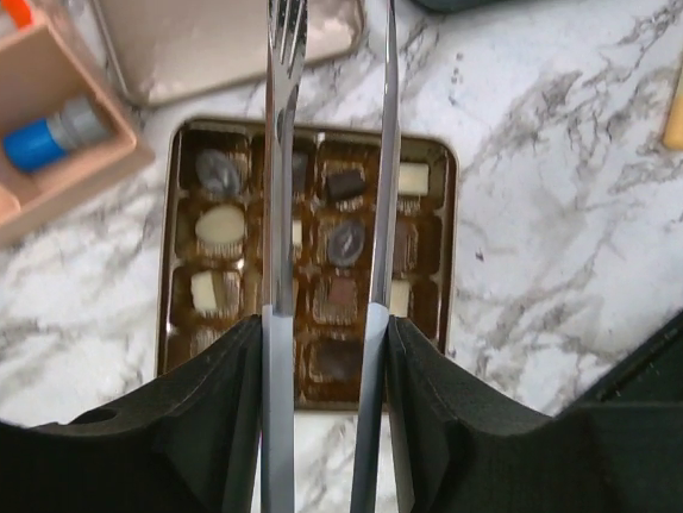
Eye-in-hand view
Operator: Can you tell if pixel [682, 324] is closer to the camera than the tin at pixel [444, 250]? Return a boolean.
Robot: false
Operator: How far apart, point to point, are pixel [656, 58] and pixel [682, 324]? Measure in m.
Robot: roughly 0.221 m
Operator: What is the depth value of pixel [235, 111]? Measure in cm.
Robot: The camera is 34.9 cm from pixel [235, 111].
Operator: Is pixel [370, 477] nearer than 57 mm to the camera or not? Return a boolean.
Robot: false
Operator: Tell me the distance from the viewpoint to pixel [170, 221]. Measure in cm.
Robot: The camera is 28.9 cm from pixel [170, 221].
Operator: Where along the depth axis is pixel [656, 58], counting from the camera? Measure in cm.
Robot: Around 38.2 cm.
